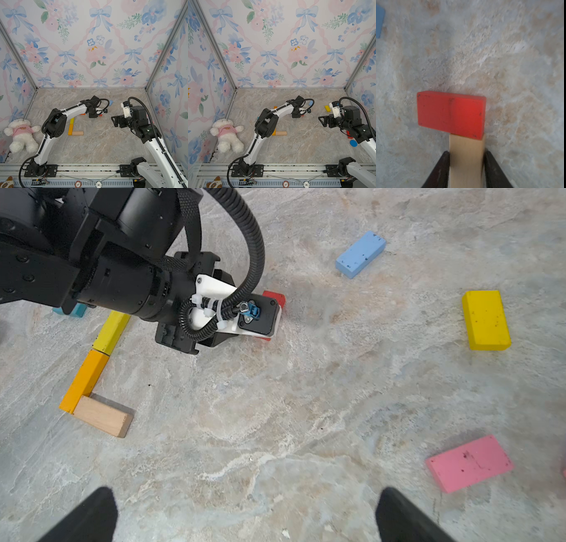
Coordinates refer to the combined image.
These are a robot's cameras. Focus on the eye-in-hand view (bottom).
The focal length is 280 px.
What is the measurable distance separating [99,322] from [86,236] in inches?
12.45

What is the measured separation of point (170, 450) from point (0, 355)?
0.395 m

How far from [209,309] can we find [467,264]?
321 mm

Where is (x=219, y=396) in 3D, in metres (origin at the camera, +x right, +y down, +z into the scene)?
(-0.084, 0.036, 0.355)

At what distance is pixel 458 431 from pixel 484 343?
0.293ft

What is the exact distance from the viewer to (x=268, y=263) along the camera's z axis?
412mm

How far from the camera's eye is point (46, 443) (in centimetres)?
37.0

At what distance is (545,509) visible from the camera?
0.924ft

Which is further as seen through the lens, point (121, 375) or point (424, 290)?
point (121, 375)

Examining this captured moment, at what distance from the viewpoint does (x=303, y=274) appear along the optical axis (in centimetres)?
39.6

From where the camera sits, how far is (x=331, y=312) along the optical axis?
1.218 ft

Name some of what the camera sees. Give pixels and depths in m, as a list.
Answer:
- pink wooden block (468, 463): 0.286 m
- loose yellow block (486, 320): 0.324 m

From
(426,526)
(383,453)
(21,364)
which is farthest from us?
(21,364)

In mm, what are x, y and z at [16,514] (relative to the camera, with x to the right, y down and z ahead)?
(-357, 186, 343)

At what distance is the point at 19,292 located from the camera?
0.155m

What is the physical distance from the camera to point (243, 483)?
1.044 feet

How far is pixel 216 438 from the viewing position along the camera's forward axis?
0.339m

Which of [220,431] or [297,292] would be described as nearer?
[220,431]
